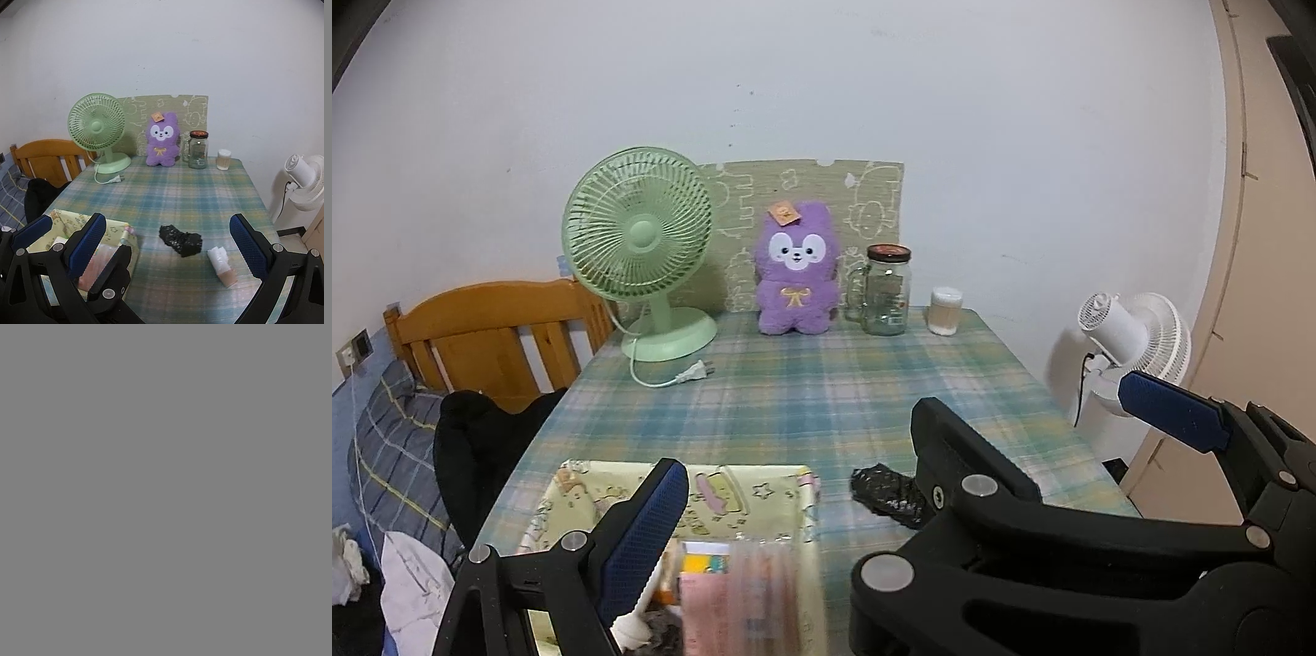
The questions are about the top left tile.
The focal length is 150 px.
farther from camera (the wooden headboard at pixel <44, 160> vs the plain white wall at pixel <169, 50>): The wooden headboard
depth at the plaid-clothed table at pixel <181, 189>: 19.2 in
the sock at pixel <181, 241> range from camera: 11.1 in
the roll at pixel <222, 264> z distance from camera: 9.1 in
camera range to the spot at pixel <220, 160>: 22.7 in
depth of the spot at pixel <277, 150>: 24.3 in
